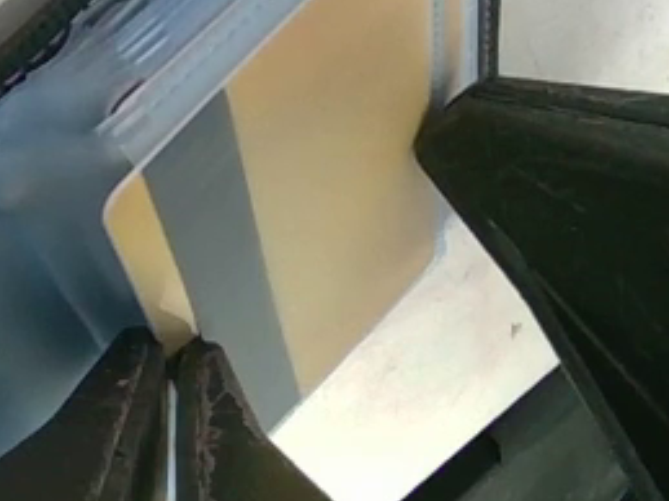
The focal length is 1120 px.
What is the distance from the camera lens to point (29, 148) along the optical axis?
11.1 cm

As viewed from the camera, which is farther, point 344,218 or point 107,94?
point 344,218

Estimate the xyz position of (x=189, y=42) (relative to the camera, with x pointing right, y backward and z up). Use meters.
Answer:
(-0.016, -0.118, 0.022)

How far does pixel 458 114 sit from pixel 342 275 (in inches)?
1.25

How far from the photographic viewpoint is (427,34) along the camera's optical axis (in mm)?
156

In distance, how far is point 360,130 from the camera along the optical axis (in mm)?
156

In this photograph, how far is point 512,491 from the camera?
370mm

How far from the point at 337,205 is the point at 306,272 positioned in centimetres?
1.1

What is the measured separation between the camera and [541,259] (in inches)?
6.43

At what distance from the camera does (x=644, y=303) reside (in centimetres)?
15.7

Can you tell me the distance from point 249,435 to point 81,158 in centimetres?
3.3

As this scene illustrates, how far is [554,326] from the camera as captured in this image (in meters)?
0.165

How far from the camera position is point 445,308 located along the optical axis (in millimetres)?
243

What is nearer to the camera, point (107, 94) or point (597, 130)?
point (107, 94)

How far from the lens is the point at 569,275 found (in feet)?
0.532

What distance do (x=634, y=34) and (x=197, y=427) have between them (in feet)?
0.550

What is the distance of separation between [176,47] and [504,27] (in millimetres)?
95

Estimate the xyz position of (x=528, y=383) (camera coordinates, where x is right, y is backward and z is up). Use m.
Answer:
(0.052, -0.316, -0.037)

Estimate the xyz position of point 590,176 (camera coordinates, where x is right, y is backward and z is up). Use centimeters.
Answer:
(3.3, -15.2, 1.0)

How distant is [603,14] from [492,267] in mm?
60
